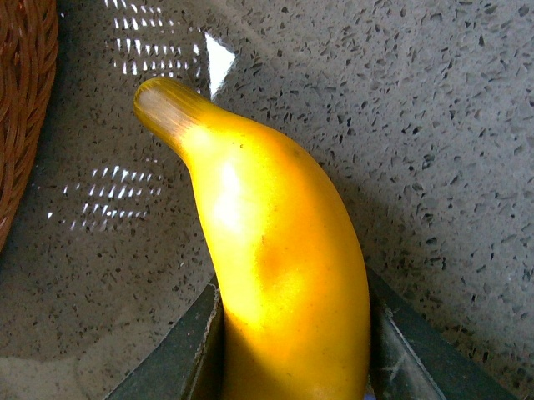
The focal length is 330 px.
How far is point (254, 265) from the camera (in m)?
0.072
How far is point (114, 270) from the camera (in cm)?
14.1
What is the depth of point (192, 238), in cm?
12.7
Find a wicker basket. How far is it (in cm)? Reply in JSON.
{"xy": [28, 21], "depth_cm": 12.8}
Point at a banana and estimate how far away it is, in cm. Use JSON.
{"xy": [282, 241], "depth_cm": 7.2}
